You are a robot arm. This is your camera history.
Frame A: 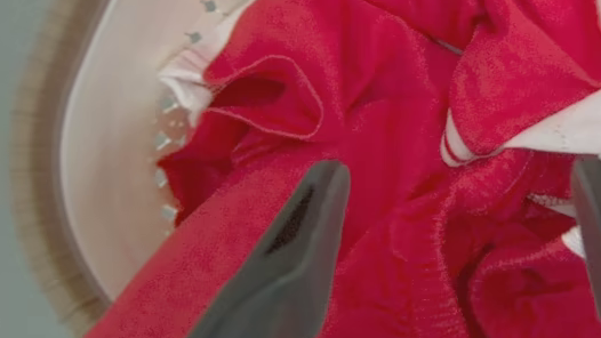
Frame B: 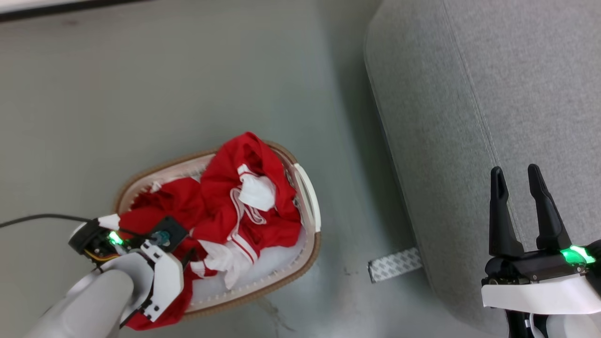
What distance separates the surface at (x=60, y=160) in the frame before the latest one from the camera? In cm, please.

17.9cm

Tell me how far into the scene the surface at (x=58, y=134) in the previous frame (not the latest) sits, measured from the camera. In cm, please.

18.0cm

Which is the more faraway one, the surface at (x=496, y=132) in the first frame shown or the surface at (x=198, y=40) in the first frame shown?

the surface at (x=198, y=40) in the first frame shown

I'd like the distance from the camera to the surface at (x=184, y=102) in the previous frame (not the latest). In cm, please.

22.1cm

